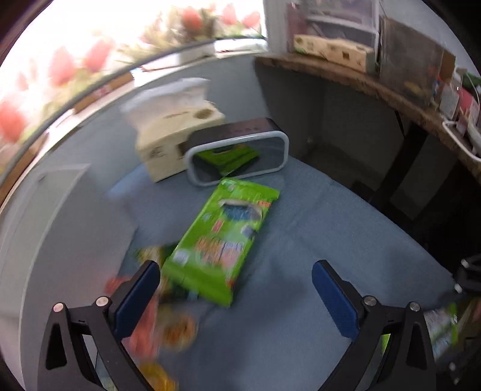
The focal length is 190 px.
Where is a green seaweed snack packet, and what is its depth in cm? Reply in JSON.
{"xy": [206, 262], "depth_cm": 17.9}
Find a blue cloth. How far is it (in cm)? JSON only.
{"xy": [278, 338], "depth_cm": 14.5}
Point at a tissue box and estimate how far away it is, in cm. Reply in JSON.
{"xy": [159, 143], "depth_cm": 23.1}
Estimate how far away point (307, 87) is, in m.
0.730
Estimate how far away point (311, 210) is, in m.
0.226
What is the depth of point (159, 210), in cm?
25.2
